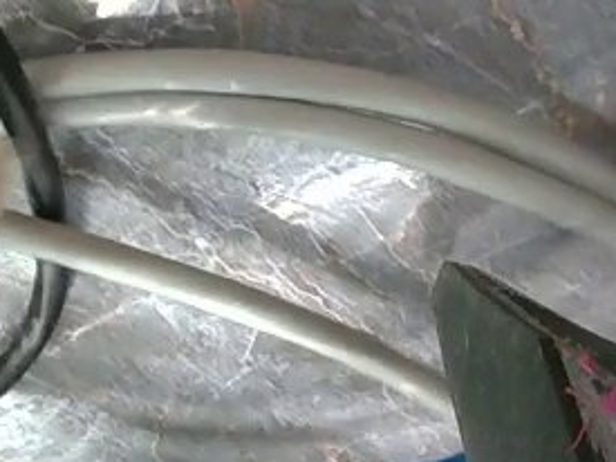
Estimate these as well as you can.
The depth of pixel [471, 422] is 0.139 m.
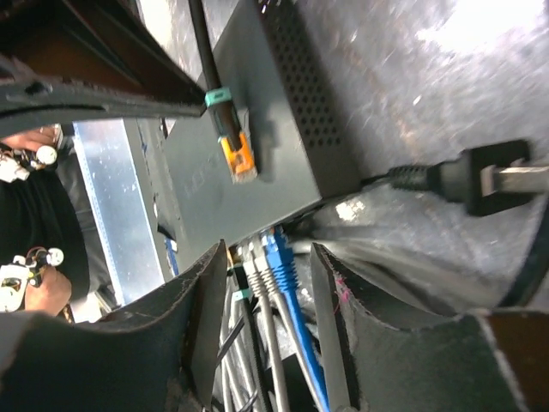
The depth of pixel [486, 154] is 0.093 m.
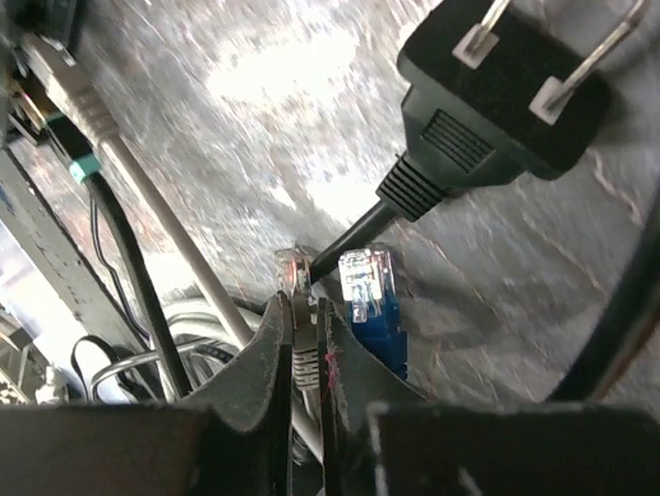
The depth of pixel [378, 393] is 0.081 m.
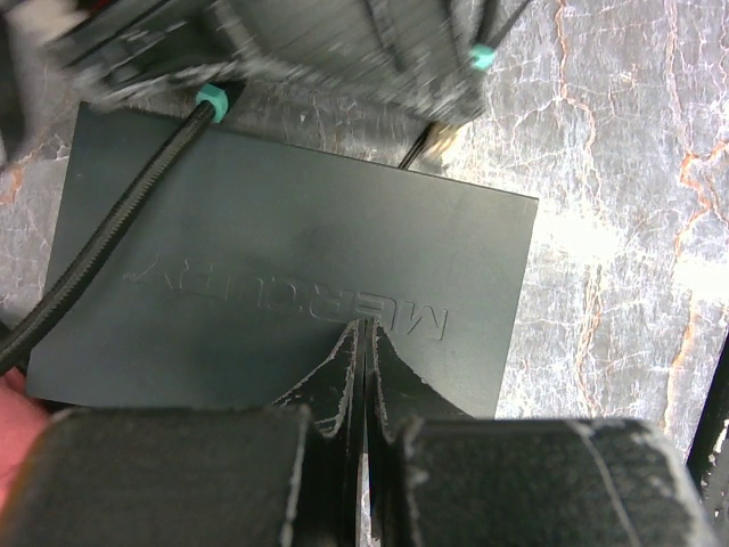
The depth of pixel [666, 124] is 0.185 m.
